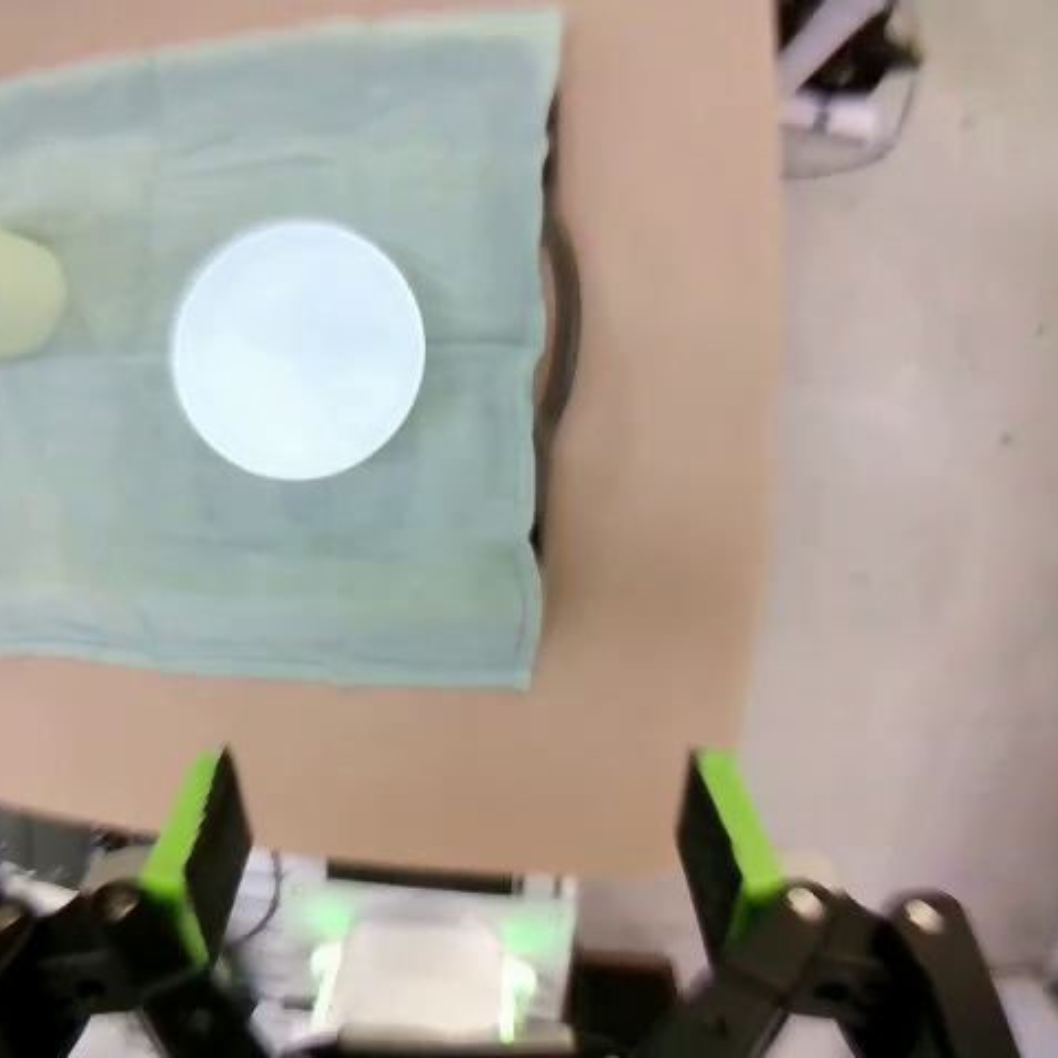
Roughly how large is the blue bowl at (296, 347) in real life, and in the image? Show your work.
Physical size ≈ 11.5 cm
Opposite edges: (206, 441), (390, 258)
Size in the image = √((390 − 206)² + (441 − 258)²) = 260 px
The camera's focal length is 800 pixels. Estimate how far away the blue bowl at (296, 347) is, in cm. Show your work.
Depth = focal length × physical size ÷ size in the image = 800 × 11.5 ÷ 260 = 35.4 cm
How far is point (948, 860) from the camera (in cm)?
137.7
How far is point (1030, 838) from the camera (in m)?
1.352
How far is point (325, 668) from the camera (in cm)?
42.5
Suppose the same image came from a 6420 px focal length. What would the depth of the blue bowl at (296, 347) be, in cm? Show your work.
Depth = focal length × physical size ÷ size in the image = 6420 × 11.5 ÷ 260 = 284.0 cm
